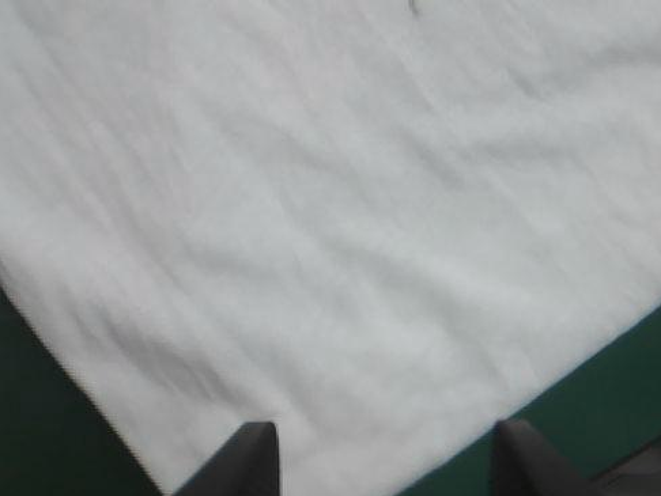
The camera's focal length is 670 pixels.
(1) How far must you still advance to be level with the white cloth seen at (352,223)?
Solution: 0.09 m
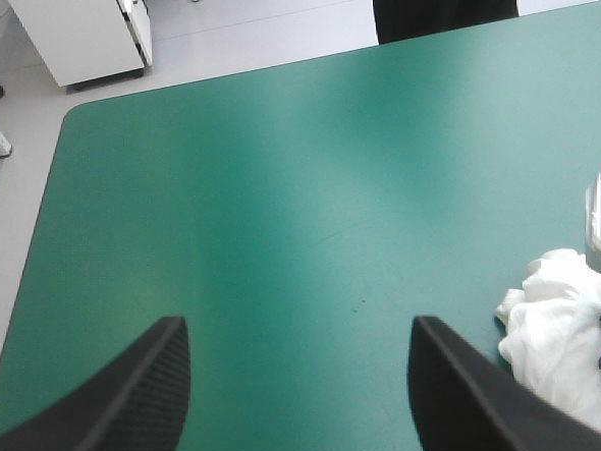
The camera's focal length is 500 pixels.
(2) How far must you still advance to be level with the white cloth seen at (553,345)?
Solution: 0.24 m
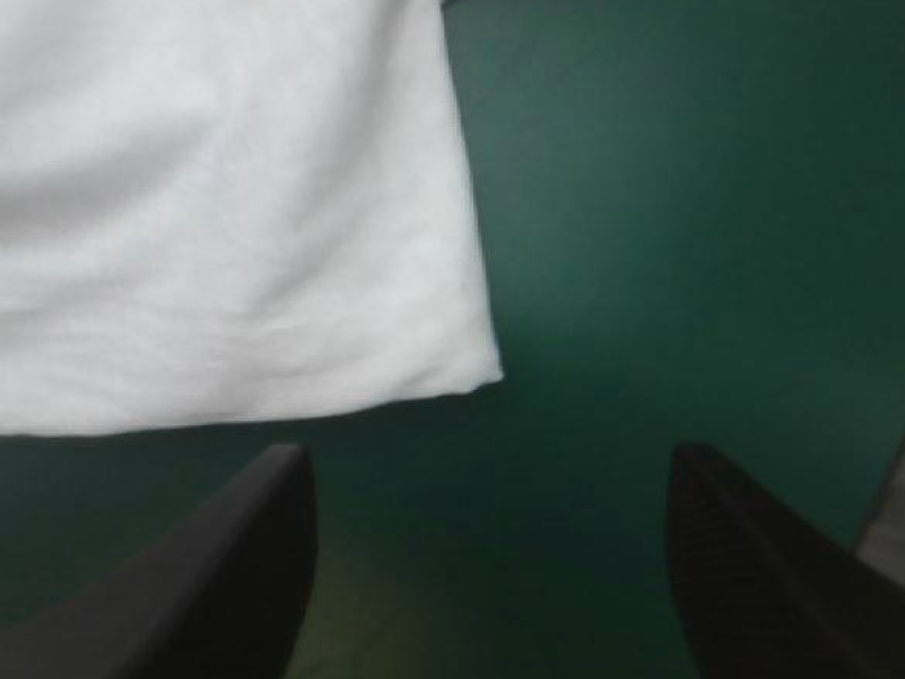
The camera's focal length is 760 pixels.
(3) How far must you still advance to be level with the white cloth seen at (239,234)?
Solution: 0.07 m
